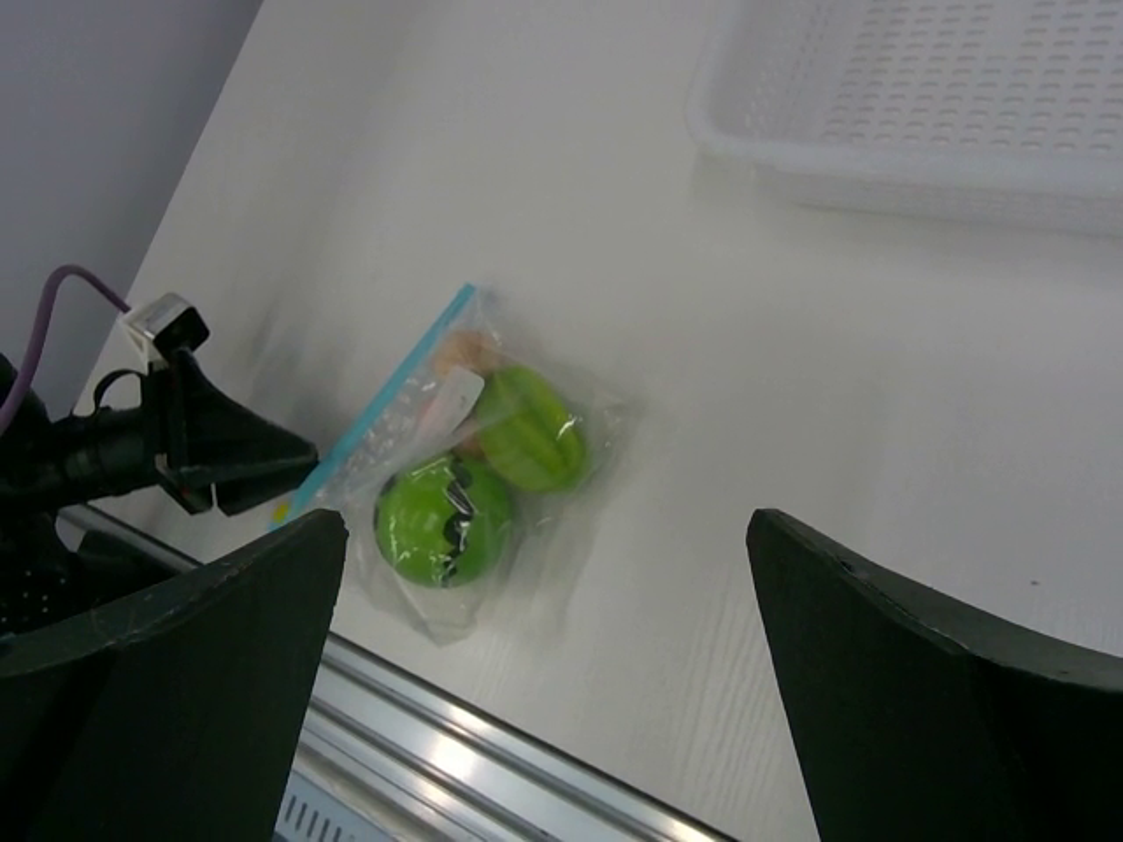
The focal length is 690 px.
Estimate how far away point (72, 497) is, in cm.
46.3
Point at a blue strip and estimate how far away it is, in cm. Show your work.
Pixel: (341, 451)
Opposite edges: (285, 519), (475, 287)
Size in pixels = sqrt((475 - 285)^2 + (519 - 287)^2) = 300 px
Actual size: about 22.3 cm
Distance from the camera = focal length * actual size / size in pixels = 690 * 22.3 / 300 = 51.3 cm
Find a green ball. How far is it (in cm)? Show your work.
Pixel: (443, 513)
Opposite edges: (382, 551), (507, 496)
Size in pixels = sqrt((507 - 382)^2 + (551 - 496)^2) = 137 px
Actual size: about 8.1 cm
Distance from the camera = focal length * actual size / size in pixels = 690 * 8.1 / 137 = 40.8 cm
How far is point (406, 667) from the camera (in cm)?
46.1
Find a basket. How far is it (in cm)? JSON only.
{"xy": [953, 109], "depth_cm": 40.5}
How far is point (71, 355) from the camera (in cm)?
77.4
